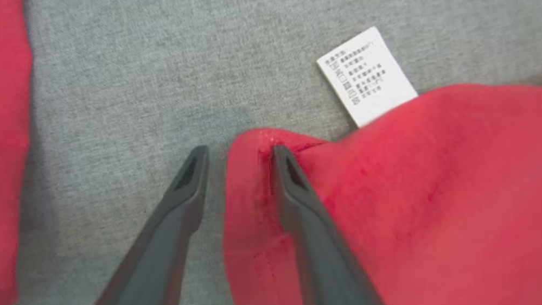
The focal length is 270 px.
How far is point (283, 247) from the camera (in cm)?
10.6
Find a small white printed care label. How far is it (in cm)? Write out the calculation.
Position in the image: (359, 67)
Edges: (345, 42), (387, 111)
Span in pixels = √((387 − 345)² + (111 − 42)²) = 81 px
Real span ≈ 3.2 cm
Depth = focal length × real span ÷ span in pixels = 270 × 3.2 ÷ 81 = 10.7 cm
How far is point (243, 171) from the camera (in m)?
0.103
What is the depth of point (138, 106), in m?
0.106
